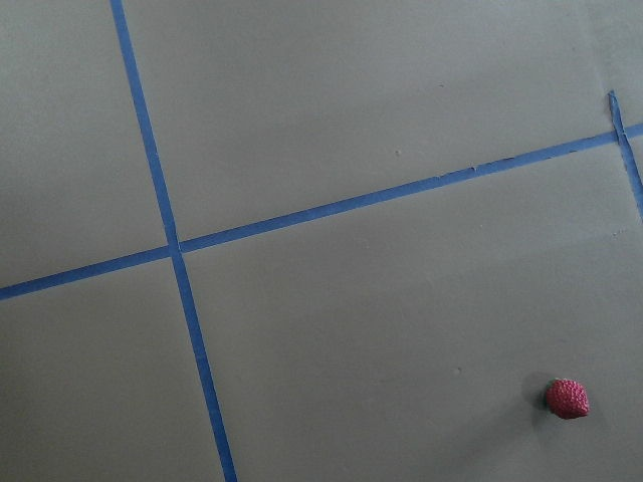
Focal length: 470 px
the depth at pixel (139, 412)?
The camera is 38.6 cm from pixel (139, 412).
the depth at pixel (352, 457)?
The camera is 38.6 cm from pixel (352, 457).
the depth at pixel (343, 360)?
The camera is 39.1 cm from pixel (343, 360).
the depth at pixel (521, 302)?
The camera is 39.6 cm from pixel (521, 302).
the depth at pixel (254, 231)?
The camera is 39.8 cm from pixel (254, 231).
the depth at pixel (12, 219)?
The camera is 39.6 cm from pixel (12, 219).
